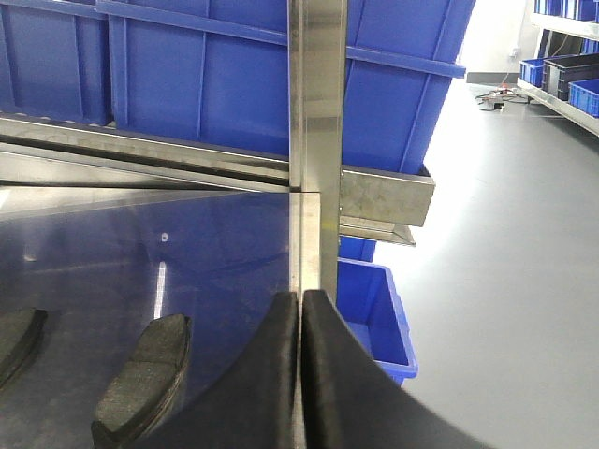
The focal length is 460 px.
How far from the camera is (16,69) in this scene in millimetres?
642

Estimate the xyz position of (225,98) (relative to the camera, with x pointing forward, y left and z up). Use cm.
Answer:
(62.1, 10.2, 14.7)

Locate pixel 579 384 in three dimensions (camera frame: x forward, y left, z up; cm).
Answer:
(139.5, -83.3, -53.1)

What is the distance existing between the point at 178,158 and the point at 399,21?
333 mm

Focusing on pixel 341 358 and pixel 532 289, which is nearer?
pixel 341 358

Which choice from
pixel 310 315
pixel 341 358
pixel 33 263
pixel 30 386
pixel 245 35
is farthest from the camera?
pixel 245 35

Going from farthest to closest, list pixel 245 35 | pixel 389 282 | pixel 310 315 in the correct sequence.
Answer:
pixel 389 282 → pixel 245 35 → pixel 310 315

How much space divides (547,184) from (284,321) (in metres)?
2.939

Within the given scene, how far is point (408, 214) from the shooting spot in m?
0.663

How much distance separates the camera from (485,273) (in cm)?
185.3

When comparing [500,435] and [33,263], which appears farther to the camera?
[500,435]

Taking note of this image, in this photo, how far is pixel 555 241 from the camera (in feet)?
6.946

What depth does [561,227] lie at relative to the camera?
2.227 meters

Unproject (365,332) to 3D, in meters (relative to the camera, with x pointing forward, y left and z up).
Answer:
(1.306, -0.181, -0.351)

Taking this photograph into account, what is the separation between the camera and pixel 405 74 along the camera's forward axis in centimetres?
60.1

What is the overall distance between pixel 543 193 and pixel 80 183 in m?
2.547

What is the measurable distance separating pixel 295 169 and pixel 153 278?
0.789 ft

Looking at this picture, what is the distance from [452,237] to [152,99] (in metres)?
1.717

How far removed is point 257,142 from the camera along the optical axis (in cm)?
64.4

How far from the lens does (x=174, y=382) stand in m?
0.310

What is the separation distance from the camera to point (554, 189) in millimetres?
2629

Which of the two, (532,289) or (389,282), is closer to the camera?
(389,282)

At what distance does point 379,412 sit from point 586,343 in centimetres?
180.3
